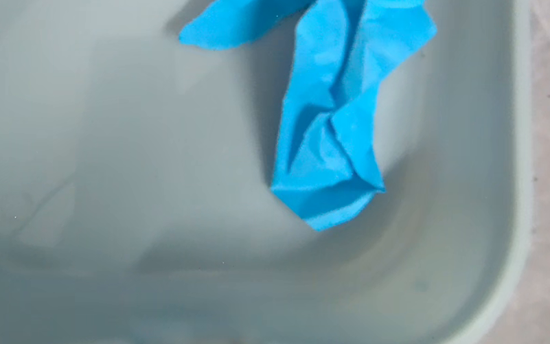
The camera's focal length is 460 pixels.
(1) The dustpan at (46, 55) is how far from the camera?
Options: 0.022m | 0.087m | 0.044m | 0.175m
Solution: 0.087m
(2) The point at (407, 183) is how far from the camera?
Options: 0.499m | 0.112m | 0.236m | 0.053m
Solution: 0.112m
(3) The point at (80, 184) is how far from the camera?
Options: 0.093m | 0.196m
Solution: 0.093m
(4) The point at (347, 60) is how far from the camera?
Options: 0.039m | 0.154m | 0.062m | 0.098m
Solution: 0.098m
